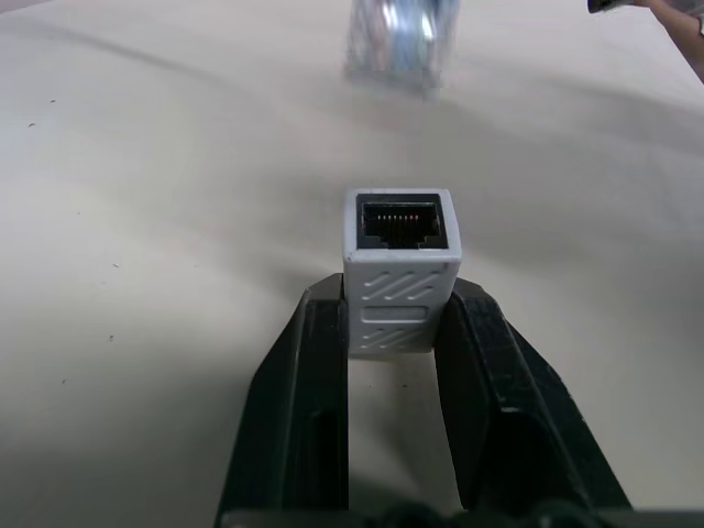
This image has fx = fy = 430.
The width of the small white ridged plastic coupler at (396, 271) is 2.0 cm.
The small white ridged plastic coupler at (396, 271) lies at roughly 7.7 cm from the camera.
